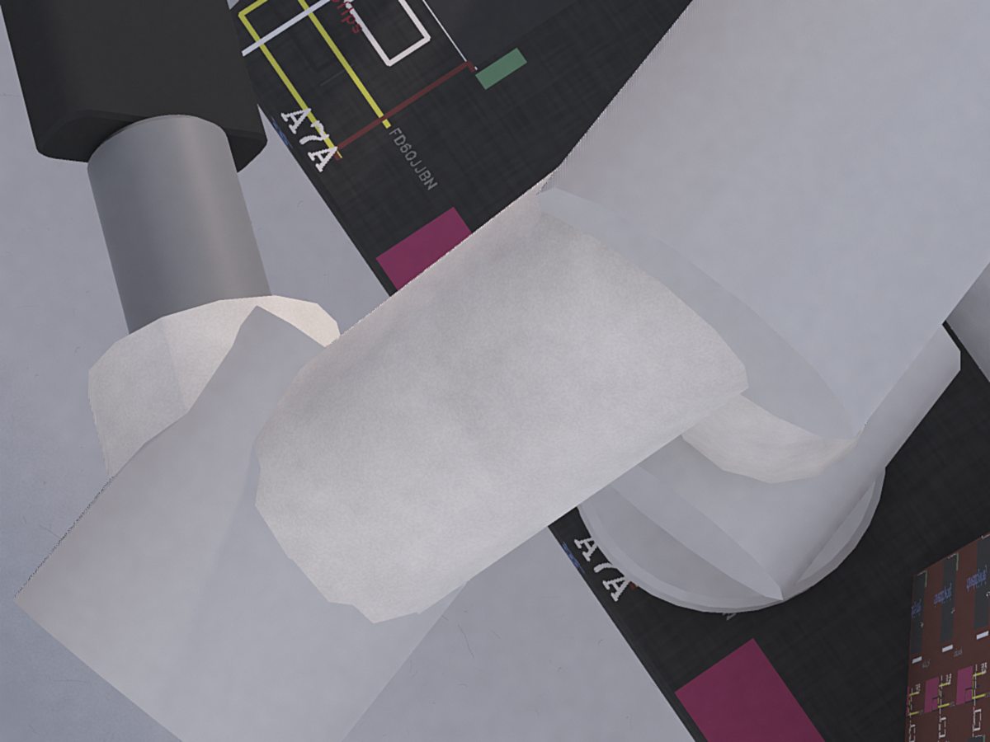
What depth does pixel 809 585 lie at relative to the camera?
118.1cm

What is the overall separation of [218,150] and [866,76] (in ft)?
0.879

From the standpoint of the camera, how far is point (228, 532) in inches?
30.63

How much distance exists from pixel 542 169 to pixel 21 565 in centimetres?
83.2

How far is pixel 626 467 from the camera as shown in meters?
0.764

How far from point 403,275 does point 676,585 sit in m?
0.193

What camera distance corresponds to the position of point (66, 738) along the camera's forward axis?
6.339 ft

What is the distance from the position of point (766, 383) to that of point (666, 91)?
0.288ft

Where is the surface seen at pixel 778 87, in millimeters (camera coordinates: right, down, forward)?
(71, -71, 676)

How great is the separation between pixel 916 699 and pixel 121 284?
18.65 inches

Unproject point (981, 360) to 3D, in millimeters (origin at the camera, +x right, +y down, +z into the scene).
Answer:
(221, -5, 1220)

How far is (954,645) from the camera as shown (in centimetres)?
109.3

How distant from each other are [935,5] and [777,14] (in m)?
0.040

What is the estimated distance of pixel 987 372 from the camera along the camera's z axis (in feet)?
4.013

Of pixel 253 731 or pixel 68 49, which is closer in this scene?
pixel 253 731

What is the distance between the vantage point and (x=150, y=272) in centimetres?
84.5

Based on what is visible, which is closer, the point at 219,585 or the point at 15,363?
the point at 219,585

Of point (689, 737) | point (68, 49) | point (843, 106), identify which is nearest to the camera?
point (843, 106)

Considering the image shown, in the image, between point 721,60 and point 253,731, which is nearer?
point 721,60

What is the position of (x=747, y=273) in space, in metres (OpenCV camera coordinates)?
(0.063, -0.024, 0.666)

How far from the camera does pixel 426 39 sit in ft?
4.115

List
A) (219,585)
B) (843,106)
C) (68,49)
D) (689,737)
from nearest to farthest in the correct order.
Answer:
1. (843,106)
2. (219,585)
3. (68,49)
4. (689,737)

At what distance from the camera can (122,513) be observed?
79.4 cm
